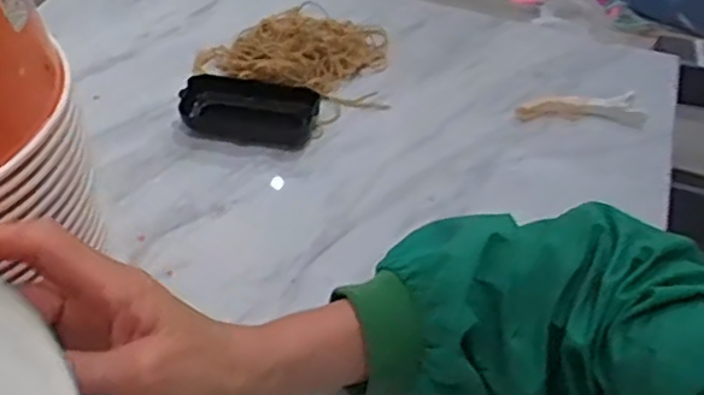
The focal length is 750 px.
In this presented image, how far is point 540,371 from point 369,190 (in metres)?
0.214

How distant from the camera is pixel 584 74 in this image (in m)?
0.675

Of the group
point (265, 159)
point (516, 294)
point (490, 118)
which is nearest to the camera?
point (516, 294)

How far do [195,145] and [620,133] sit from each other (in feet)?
1.151

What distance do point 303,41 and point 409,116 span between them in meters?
0.112

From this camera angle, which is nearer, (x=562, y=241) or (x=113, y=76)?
(x=562, y=241)

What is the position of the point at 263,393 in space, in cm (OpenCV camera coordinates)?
(-4.3, 9.5, 36.5)

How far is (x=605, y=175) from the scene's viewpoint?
60.7 centimetres

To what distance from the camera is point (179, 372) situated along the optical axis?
33.0 cm

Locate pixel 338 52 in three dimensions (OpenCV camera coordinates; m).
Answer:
(-0.012, -0.128, 0.662)

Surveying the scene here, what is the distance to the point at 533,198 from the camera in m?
0.598

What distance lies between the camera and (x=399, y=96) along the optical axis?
2.135 ft

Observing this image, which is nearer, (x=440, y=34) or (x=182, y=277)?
(x=182, y=277)

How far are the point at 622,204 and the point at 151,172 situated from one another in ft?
1.214

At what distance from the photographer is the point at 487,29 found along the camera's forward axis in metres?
0.715

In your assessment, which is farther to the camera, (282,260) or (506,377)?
(282,260)

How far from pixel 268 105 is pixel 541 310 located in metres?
0.299

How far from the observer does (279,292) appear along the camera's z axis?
509mm

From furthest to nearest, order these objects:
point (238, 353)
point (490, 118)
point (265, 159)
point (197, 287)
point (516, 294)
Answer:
1. point (490, 118)
2. point (265, 159)
3. point (197, 287)
4. point (516, 294)
5. point (238, 353)

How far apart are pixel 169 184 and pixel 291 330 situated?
0.713 ft

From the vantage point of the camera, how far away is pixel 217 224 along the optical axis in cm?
53.5

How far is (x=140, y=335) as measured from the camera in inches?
13.20

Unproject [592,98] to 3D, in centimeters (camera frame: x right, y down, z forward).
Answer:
(20.7, -8.6, 64.6)
